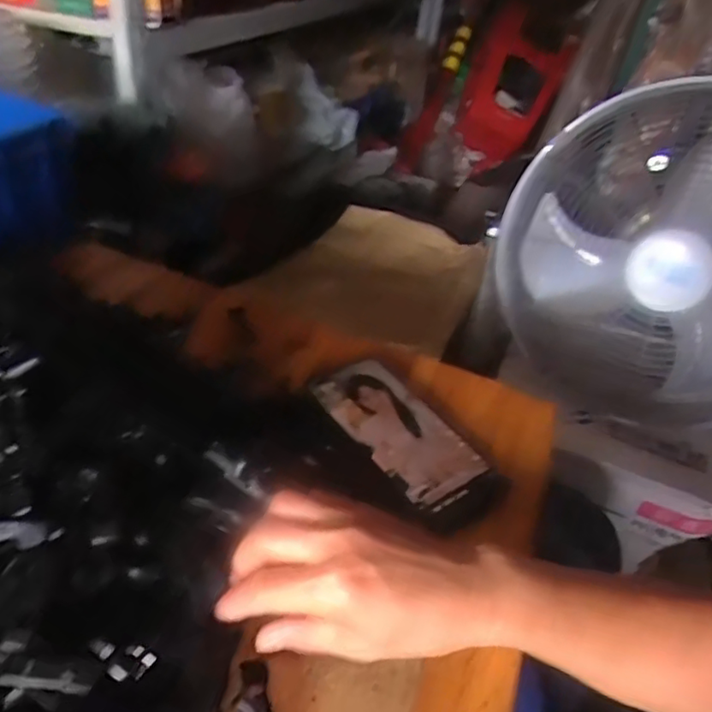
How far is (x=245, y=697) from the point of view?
30.3cm

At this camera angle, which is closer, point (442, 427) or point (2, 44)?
point (442, 427)

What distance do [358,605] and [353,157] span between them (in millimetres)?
2035

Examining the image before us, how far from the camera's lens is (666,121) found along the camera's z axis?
2.264 ft

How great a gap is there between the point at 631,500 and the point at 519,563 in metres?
0.572

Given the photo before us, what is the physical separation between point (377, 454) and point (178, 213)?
0.867m

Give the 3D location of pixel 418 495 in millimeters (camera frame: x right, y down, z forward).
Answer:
(42, 94, 409)

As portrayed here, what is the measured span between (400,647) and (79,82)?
1657 millimetres

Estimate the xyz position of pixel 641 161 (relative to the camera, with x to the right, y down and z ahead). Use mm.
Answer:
(359, -245, 760)

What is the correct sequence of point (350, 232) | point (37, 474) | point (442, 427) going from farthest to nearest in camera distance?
point (350, 232)
point (442, 427)
point (37, 474)

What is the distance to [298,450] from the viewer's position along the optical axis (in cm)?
38.9

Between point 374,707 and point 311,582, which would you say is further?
point 374,707

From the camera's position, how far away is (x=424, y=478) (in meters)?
0.418

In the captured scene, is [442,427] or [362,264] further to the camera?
[362,264]

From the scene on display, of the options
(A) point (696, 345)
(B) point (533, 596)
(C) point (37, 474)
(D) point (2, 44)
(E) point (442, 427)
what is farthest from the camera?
(D) point (2, 44)

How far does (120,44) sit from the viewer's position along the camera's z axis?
101.9 centimetres

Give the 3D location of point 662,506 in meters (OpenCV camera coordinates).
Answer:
(0.402, 0.197, 0.791)

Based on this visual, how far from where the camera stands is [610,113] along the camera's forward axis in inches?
26.02

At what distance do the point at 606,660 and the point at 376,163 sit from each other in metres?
2.157

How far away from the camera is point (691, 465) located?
2.706ft

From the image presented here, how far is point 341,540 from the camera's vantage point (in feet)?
0.951

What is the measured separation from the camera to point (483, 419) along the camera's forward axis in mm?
475

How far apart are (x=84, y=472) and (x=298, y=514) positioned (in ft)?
0.341
